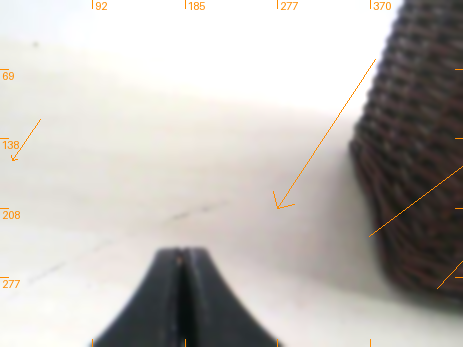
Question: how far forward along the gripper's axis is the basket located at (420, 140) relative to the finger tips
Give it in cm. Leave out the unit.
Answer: 22.4

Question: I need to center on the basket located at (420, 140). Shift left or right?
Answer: right

